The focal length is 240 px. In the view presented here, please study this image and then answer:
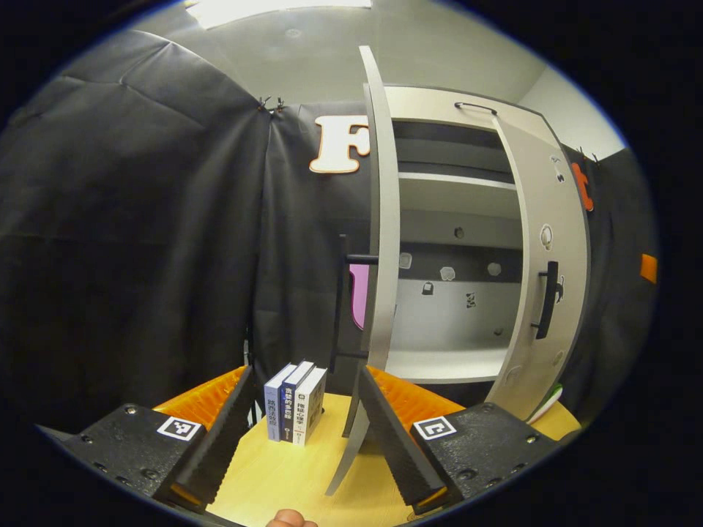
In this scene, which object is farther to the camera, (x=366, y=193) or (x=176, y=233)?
(x=366, y=193)

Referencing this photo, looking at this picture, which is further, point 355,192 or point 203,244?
point 355,192

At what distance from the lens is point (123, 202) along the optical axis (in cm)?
27.1

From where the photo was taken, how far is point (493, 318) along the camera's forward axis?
62.3cm

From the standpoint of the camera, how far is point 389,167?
0.174m

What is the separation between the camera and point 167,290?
0.394 metres

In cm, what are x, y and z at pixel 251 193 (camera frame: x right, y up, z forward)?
(-33.1, 27.5, 71.0)

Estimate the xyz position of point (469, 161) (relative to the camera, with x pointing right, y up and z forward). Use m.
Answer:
(0.363, 0.334, 0.569)

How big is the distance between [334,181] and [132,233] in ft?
2.055

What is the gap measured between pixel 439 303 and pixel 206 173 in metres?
0.778

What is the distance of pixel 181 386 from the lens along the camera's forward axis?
15.44 inches

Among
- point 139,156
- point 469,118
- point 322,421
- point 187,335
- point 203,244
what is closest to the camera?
point 139,156

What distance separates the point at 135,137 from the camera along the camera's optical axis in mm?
256

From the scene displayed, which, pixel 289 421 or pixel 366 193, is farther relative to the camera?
pixel 366 193

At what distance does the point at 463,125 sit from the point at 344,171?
0.437 metres

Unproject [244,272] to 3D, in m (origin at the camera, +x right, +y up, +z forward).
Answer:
(-0.334, -0.033, 0.677)

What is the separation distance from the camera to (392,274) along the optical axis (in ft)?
0.560

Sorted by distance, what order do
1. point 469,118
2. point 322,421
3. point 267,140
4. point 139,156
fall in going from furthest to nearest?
1. point 267,140
2. point 322,421
3. point 469,118
4. point 139,156

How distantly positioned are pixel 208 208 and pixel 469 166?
2.539ft

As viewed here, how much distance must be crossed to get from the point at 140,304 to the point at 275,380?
35.5 centimetres

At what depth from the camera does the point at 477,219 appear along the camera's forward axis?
64.2cm

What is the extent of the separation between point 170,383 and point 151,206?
47.8cm

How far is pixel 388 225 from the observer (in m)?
0.173
